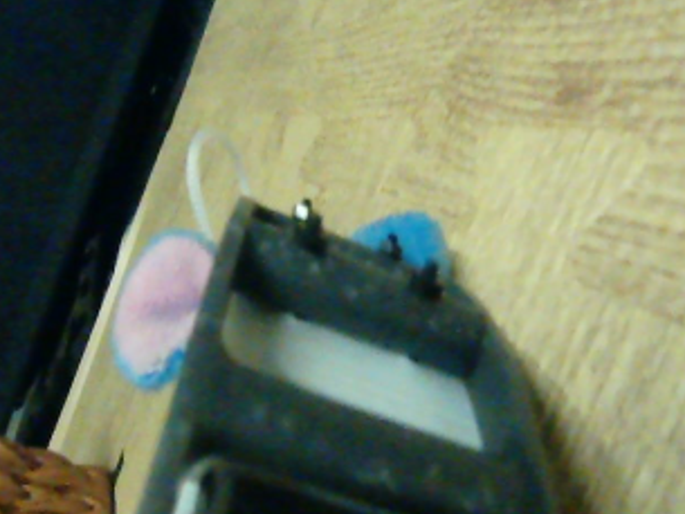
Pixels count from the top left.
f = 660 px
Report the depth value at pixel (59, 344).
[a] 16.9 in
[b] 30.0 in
[b] 30.0 in
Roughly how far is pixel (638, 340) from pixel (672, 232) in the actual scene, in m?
0.013 m
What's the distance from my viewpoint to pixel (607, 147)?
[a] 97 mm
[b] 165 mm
[a] 97 mm
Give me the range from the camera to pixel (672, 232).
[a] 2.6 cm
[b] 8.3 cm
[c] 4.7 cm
[b] 8.3 cm
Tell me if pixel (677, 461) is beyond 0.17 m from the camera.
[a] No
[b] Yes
[a] No
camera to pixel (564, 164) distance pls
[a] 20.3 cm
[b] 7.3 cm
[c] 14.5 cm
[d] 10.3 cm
[d] 10.3 cm
